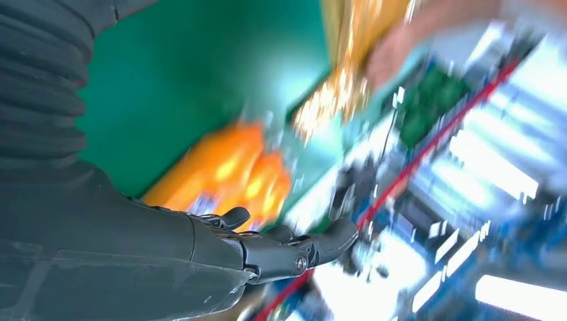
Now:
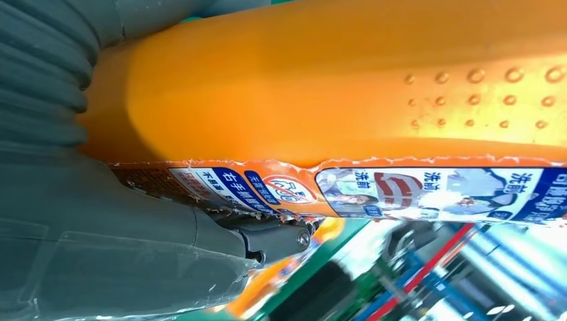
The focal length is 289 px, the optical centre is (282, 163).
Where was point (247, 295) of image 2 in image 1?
hidden
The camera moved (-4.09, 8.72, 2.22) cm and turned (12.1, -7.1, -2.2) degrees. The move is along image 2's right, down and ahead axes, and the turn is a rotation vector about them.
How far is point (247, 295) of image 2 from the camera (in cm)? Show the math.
Same point in image 1: hidden, so can't triangulate
Depth by eye ≈ 42.1 cm
